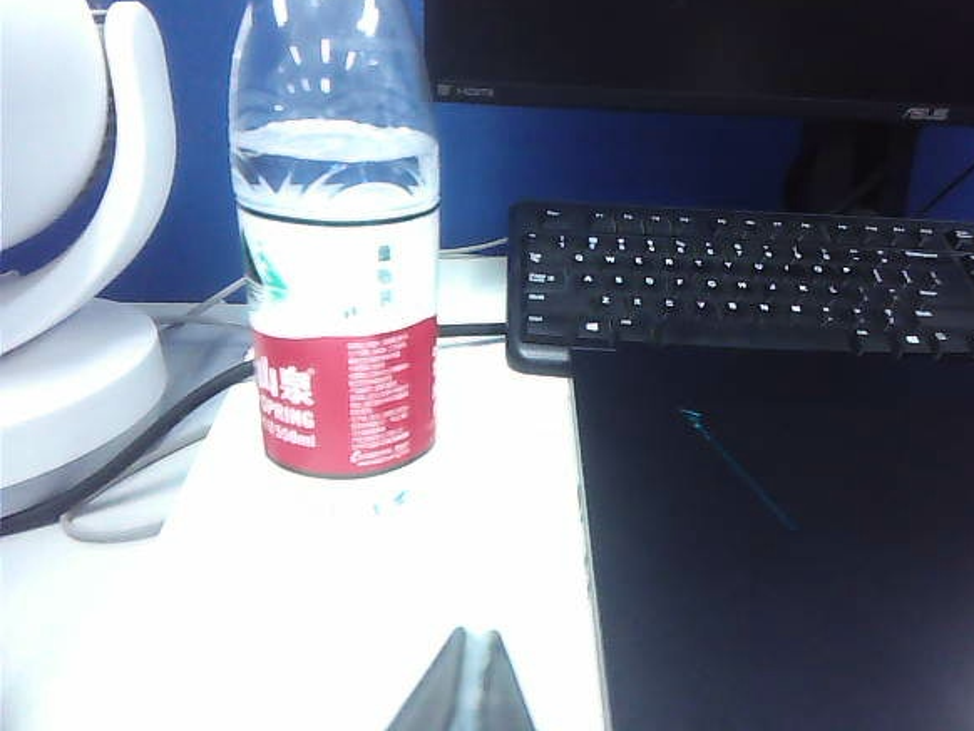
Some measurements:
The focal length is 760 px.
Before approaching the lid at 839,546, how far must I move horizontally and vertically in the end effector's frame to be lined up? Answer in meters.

Right 0.107 meters / down 0.111 meters.

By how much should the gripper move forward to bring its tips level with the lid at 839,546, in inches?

5.1 inches.

